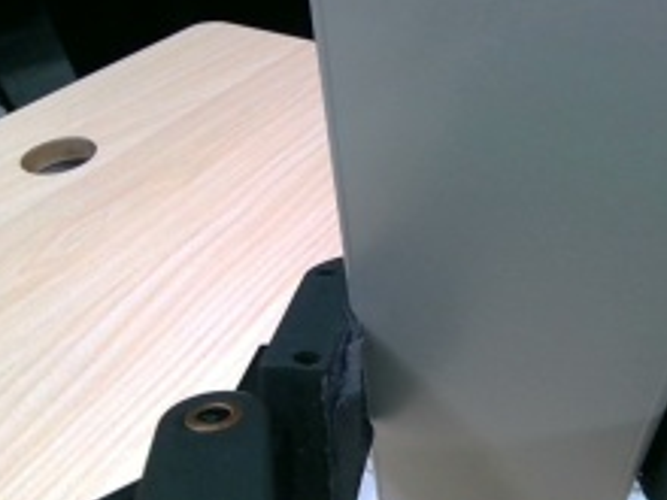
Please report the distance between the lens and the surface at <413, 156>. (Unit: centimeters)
It's 6.7 cm away.

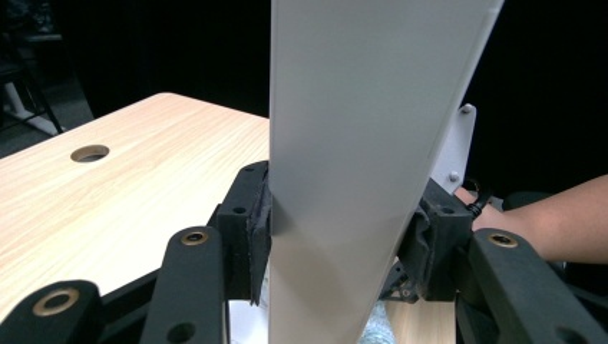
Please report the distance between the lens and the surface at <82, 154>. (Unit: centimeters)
It's 46.7 cm away.

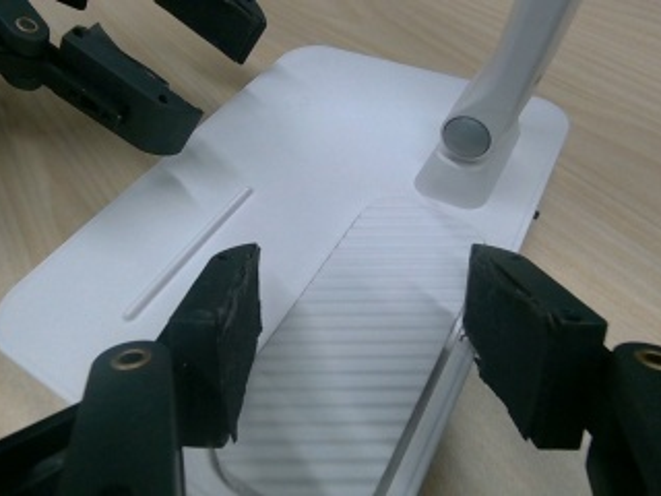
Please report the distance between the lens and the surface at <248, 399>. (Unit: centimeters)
It's 9.3 cm away.

